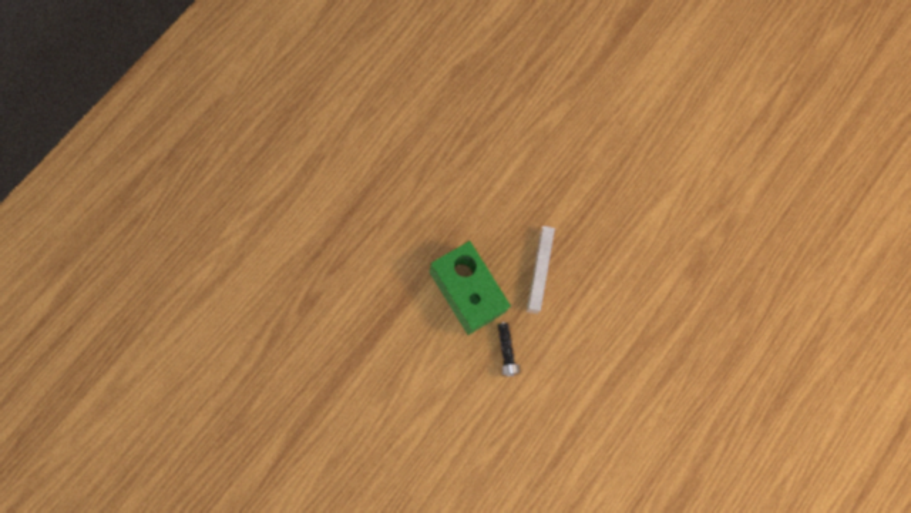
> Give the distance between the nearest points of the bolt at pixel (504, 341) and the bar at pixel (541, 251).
0.019 meters
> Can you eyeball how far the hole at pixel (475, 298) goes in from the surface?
0.015 meters
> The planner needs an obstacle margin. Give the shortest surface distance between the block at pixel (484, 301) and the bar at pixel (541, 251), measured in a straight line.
0.018 meters
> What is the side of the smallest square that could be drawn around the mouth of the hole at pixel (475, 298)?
0.010 meters
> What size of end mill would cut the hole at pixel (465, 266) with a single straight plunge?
0.019 meters
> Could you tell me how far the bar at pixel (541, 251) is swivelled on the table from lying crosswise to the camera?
79 deg
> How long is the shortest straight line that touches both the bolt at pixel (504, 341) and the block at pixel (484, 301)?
0.005 meters
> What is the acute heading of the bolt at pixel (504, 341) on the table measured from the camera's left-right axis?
82 deg
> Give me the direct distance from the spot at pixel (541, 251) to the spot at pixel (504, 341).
0.084 meters
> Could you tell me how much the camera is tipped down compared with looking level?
77 deg
